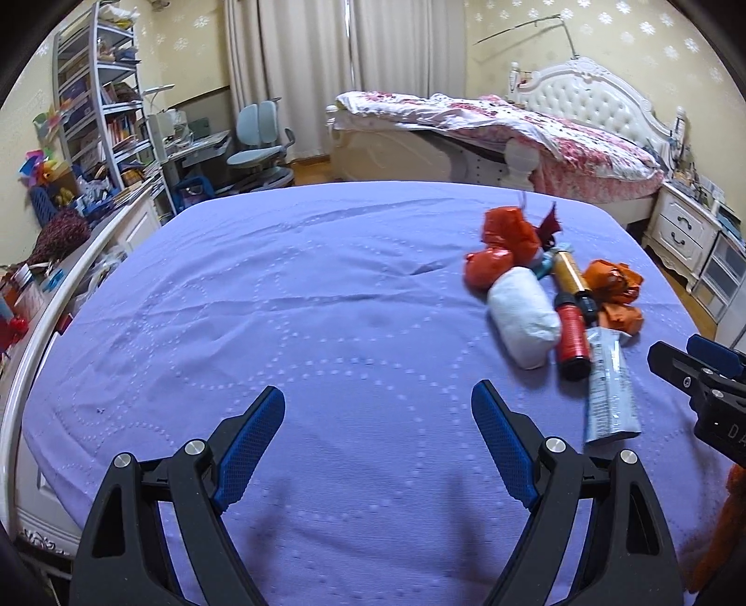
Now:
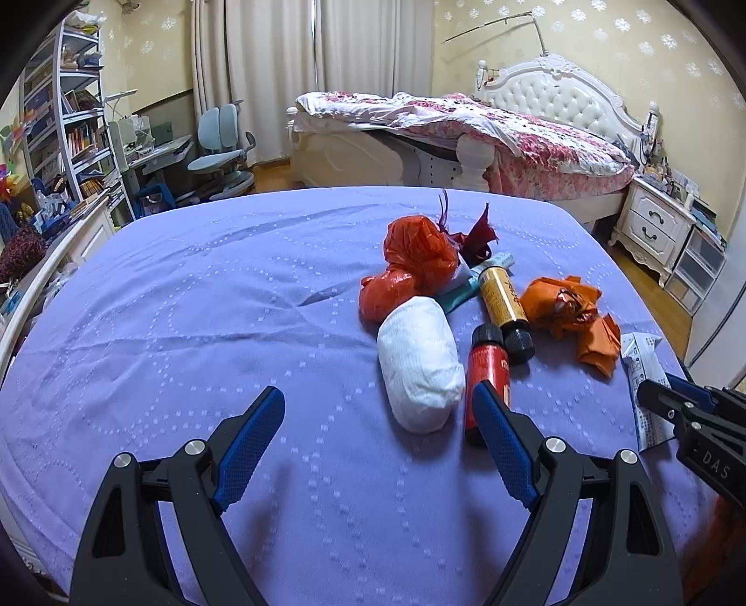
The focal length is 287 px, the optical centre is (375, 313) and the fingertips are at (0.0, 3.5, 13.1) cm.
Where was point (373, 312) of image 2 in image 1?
[480, 279]
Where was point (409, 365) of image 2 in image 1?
[525, 311]
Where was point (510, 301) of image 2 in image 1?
[578, 276]
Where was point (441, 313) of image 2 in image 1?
[536, 279]
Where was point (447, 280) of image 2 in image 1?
[531, 259]
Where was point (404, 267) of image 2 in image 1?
[503, 245]
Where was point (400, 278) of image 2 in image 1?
[503, 253]
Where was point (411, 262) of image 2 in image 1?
[508, 242]
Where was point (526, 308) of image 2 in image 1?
[589, 281]
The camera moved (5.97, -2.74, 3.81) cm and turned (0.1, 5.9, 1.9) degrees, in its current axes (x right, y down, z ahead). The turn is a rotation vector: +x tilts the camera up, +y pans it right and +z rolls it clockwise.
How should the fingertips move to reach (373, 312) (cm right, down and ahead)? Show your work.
In image 1: (480, 279)
Lens distortion: too large to triangulate
Depth ≈ 17.9 cm
Right of the camera = (x - centre x) · depth / focal length = (373 - 375) · 17.9 / 287 = -0.1 cm
Down from the camera = (y - centre y) · depth / focal length = (312 - 313) · 17.9 / 287 = -0.1 cm
From the fingertips = (right, down, depth) - fingertips = (-0.1, -0.1, 17.9) - (0.0, 3.5, 13.1) = (-0.1, -3.6, 4.8) cm
Between the fingers? no
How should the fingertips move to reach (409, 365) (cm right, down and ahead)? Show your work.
In image 1: (525, 311)
Lens distortion: too large to triangulate
Depth ≈ 13.0 cm
Right of the camera = (x - centre x) · depth / focal length = (409 - 375) · 13.0 / 287 = 1.5 cm
Down from the camera = (y - centre y) · depth / focal length = (365 - 313) · 13.0 / 287 = 2.4 cm
From the fingertips = (right, down, depth) - fingertips = (1.5, 2.4, 13.0) - (0.0, 3.5, 13.1) = (1.5, -1.1, -0.1) cm
Between the fingers? maybe
